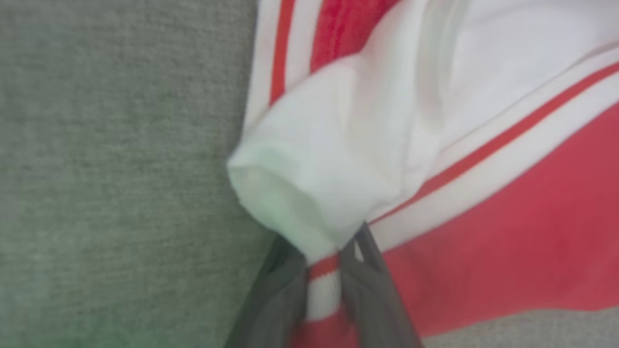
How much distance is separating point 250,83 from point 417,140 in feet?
0.14

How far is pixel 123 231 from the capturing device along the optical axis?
0.262 feet

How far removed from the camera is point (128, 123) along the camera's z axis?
3.13 inches

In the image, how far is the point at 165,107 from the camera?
0.08 m

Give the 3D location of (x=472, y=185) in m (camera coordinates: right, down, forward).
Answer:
(0.047, 0.003, 0.098)

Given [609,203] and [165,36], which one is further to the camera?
[609,203]

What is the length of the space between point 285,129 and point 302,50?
0.02m

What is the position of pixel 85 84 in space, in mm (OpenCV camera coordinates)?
(-46, -19, 77)

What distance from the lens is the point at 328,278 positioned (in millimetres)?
80

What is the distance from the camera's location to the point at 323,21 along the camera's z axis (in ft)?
0.28

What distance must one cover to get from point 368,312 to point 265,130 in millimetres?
44

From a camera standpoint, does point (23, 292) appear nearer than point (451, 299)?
Yes

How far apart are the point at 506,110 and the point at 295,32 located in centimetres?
6.4

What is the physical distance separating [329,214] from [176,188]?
3.5 cm

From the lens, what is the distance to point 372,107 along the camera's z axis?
3.25 inches

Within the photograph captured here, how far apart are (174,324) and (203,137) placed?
0.04m

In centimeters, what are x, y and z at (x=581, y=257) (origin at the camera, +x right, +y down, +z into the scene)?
(9.4, 2.9, 11.3)

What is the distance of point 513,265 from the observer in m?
0.11

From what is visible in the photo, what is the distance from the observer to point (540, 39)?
0.10m

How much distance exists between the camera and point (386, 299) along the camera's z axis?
0.07 metres

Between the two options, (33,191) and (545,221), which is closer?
(33,191)
